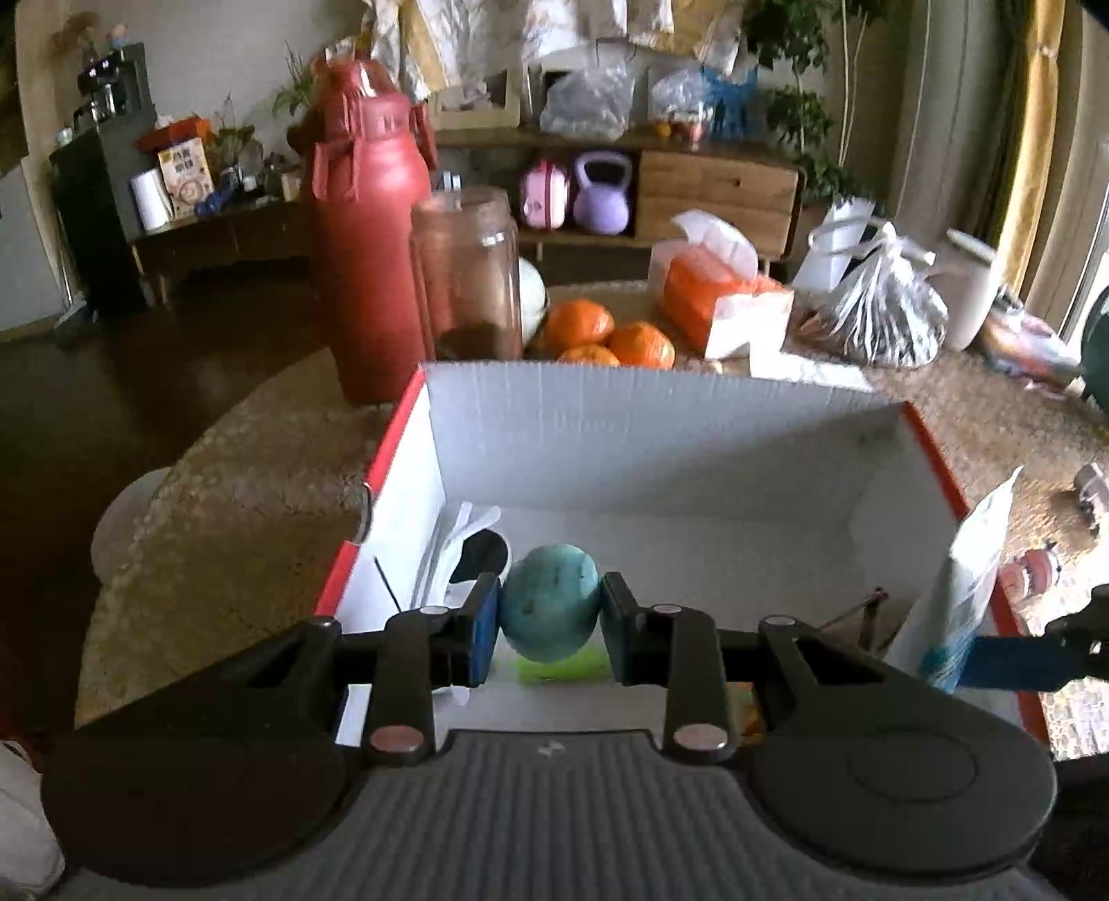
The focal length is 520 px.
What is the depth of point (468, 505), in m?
0.31
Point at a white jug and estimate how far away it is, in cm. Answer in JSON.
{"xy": [974, 285], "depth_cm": 43.4}
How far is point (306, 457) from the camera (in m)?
0.37
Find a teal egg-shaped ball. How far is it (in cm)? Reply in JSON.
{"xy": [548, 603], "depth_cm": 13.4}
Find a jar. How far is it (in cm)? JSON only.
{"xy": [470, 278], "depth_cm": 28.9}
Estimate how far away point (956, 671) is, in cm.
9.8
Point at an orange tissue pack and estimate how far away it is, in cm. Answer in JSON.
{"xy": [714, 291], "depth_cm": 41.8}
